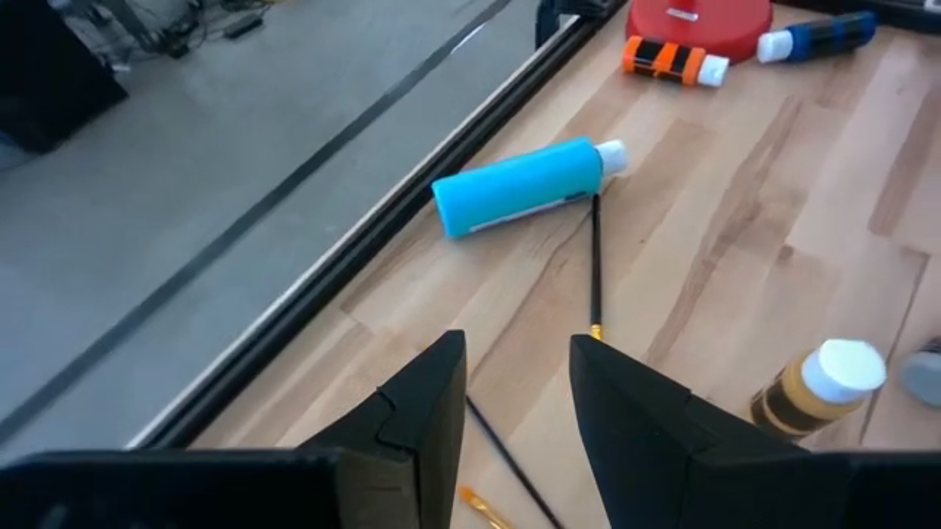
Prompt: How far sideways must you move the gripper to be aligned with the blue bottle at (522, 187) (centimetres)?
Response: 2.7 centimeters right

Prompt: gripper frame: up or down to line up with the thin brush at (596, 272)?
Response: down

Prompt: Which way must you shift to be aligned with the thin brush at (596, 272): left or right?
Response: right

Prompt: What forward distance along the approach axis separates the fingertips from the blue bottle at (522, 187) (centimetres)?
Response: ~28.6 centimeters

